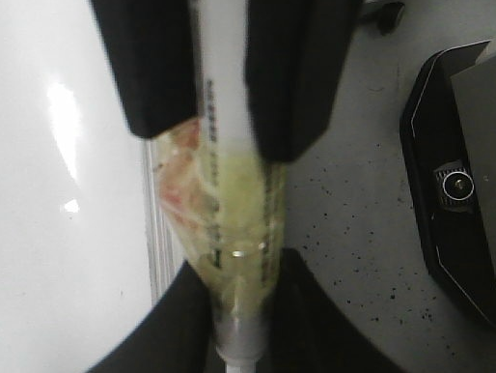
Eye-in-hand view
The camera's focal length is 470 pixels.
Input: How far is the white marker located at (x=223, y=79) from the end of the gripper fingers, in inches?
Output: 2.3 inches
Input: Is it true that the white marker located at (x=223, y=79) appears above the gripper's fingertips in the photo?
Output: yes
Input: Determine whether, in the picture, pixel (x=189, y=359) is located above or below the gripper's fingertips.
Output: below
